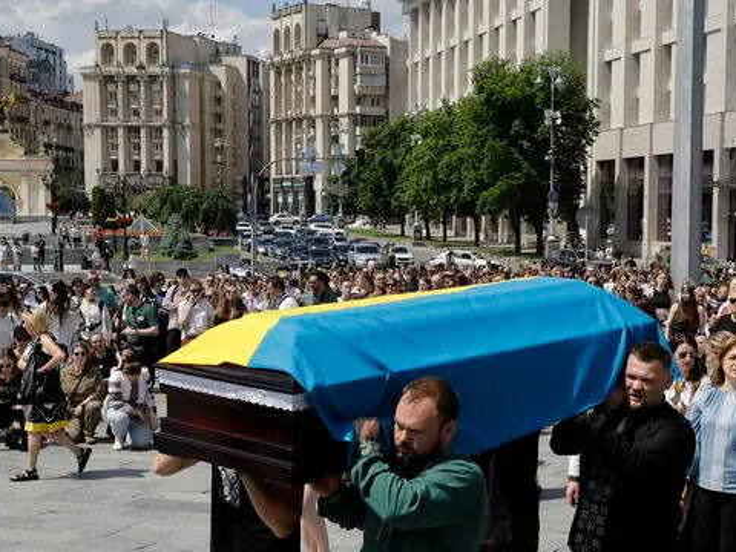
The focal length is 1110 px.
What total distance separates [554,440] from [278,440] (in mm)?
1537

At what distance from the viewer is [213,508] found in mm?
5968

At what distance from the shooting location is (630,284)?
1811cm

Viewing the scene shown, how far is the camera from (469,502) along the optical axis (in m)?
3.93

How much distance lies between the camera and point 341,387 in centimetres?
480

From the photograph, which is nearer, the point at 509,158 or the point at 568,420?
the point at 568,420

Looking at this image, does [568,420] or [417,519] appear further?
[568,420]

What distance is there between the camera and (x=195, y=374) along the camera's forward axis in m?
5.28

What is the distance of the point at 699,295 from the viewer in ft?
55.2

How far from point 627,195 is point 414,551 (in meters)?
57.3

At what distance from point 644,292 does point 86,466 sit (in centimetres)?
1160

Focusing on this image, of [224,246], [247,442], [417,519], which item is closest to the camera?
[417,519]

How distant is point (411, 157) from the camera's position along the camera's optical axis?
233ft

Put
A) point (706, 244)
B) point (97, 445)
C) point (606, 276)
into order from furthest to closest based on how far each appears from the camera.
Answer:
point (706, 244) > point (606, 276) > point (97, 445)

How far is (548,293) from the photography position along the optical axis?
6.64 metres

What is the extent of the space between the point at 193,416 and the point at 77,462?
7211mm

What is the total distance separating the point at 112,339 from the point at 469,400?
1220 centimetres

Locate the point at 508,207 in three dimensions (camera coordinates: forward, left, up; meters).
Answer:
(57.57, -7.28, 3.54)

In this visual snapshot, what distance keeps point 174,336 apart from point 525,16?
5915cm

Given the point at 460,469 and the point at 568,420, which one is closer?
the point at 460,469

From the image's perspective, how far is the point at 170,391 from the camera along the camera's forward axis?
547 cm

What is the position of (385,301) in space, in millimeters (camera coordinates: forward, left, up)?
(6113, -97, -139)

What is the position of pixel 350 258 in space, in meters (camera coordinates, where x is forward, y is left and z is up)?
(50.73, 0.81, 0.81)
